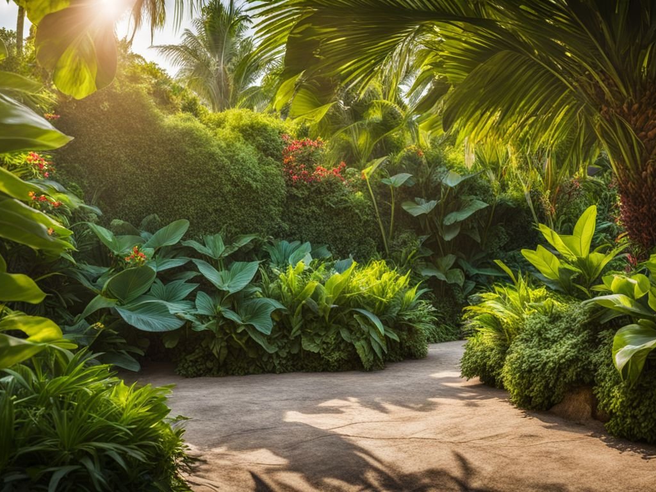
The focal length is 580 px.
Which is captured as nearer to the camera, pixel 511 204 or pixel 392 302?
pixel 392 302

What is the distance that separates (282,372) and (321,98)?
2.89m

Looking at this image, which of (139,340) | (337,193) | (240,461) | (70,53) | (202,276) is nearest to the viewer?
(70,53)

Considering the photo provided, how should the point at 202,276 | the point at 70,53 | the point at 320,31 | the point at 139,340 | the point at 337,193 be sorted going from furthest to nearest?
the point at 337,193 → the point at 202,276 → the point at 139,340 → the point at 320,31 → the point at 70,53

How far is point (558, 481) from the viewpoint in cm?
279

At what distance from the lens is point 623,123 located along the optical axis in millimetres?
4044

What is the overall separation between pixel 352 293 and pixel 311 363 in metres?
0.93

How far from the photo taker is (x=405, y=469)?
2.99m

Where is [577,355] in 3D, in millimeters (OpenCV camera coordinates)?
(1707, 752, 3932)

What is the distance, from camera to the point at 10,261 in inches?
204

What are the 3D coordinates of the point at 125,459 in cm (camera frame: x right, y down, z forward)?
(-80, 84, 229)

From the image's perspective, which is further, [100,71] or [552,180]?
[552,180]

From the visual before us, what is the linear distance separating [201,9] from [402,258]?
18.5ft

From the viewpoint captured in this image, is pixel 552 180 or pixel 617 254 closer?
pixel 617 254

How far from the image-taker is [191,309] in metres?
6.17

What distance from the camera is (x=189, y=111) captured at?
9.32 m

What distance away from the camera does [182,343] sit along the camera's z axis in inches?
252

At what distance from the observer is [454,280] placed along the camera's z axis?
9.82 meters

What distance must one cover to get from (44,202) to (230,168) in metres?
3.12

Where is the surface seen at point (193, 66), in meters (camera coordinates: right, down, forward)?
(-5.89, -7.84, 25.24)

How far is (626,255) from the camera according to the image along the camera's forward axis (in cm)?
449

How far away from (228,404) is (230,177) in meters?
4.07

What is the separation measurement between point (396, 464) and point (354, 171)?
25.5ft
